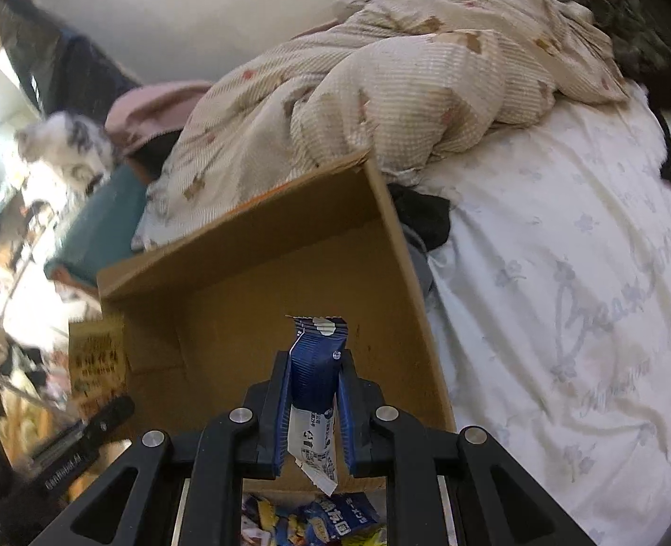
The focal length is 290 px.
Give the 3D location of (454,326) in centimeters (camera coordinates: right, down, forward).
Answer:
(10.5, 4.6, 23.7)

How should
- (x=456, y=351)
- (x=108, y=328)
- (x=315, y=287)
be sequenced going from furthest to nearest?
(x=315, y=287) > (x=456, y=351) > (x=108, y=328)

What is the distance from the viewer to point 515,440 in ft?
0.53

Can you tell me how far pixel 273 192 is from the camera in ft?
0.55

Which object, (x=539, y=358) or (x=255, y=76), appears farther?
(x=255, y=76)

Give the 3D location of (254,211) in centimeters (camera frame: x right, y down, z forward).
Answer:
(-5.0, -3.9, 17.4)

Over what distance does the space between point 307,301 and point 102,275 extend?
22.3cm

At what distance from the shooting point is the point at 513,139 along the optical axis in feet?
1.03

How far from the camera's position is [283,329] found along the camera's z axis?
266 millimetres

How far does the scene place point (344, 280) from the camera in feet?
0.83

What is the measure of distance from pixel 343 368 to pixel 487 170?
12.51 inches

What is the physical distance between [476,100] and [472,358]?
0.893 feet

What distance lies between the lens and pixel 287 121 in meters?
0.42

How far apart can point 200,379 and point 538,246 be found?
0.38m

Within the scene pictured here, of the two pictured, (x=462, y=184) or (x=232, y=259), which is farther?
(x=462, y=184)

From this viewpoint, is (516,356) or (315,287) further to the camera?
(315,287)

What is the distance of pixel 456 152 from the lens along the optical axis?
34.1 cm

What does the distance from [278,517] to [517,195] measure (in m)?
0.39

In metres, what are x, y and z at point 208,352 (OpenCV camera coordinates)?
(-0.139, 0.087, 0.291)

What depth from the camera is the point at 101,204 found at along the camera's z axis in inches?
20.71

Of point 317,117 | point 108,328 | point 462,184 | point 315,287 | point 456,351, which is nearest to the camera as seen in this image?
point 108,328

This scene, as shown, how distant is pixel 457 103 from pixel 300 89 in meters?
0.27

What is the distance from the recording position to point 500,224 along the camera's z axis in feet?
0.85
